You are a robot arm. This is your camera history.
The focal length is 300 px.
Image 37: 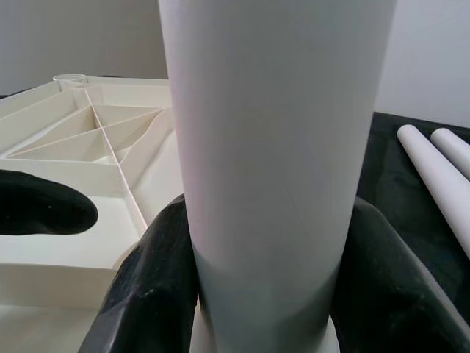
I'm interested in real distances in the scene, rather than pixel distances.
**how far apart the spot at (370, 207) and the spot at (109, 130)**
Looks like 12.0 inches.

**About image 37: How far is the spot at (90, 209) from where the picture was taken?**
Somewhere near 4.5 inches.

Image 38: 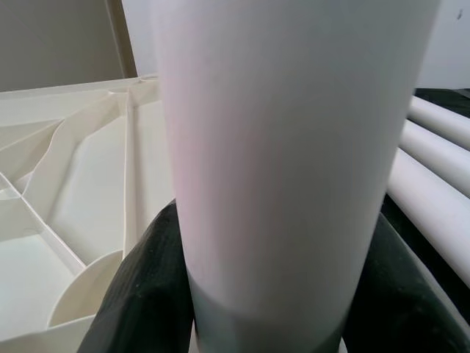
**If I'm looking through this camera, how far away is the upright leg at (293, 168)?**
About 2.0 inches.

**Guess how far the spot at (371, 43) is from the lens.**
Depth: 1.7 inches.

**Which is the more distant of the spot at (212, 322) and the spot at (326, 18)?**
The farther one is the spot at (212, 322).

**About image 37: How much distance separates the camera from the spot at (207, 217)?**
Estimated at 2.3 inches.

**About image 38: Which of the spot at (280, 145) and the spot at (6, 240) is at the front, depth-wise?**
the spot at (280, 145)

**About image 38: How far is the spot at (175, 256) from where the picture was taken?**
The spot at (175, 256) sits about 2.4 inches away.

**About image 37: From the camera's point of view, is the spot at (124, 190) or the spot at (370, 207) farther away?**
Probably the spot at (124, 190).

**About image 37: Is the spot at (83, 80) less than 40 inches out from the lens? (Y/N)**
Y

